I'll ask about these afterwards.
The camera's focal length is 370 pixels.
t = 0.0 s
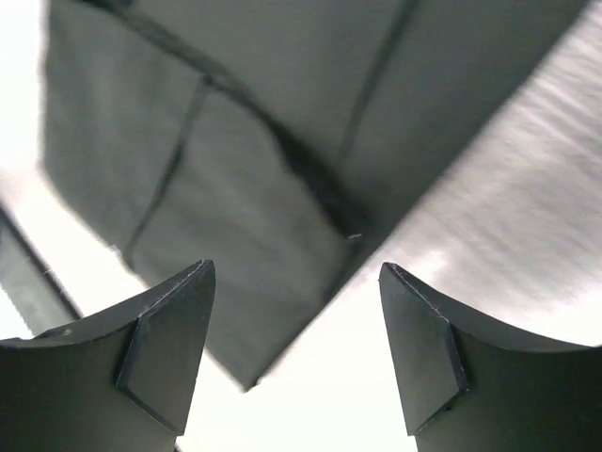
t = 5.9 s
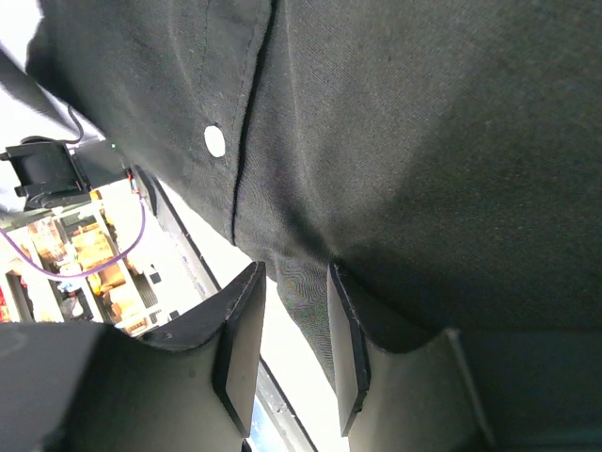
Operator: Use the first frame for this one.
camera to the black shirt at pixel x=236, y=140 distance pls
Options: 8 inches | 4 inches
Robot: 8 inches
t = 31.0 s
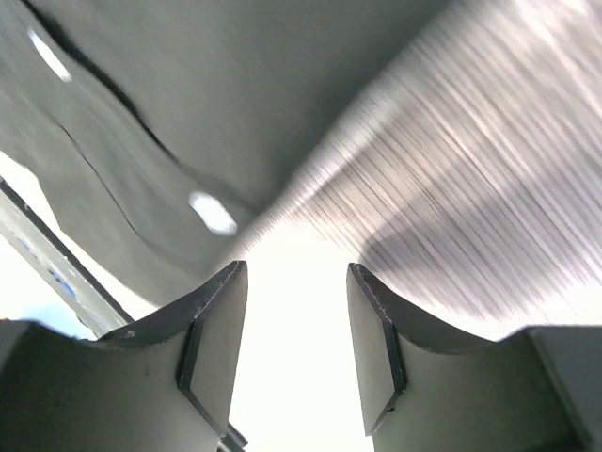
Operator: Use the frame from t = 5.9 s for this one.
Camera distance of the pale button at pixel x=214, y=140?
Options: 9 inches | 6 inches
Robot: 6 inches
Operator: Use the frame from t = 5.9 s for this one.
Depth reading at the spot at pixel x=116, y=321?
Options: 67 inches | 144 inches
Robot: 144 inches
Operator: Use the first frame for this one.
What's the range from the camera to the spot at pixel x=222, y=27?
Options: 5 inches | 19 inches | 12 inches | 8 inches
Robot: 8 inches
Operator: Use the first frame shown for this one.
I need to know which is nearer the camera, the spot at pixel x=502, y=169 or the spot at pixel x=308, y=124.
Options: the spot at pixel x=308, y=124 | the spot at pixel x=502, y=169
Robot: the spot at pixel x=502, y=169
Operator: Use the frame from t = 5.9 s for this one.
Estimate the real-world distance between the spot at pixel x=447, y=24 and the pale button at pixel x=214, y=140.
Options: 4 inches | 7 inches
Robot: 4 inches
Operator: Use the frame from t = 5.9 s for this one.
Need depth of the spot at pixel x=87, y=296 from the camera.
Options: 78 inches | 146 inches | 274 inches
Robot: 146 inches
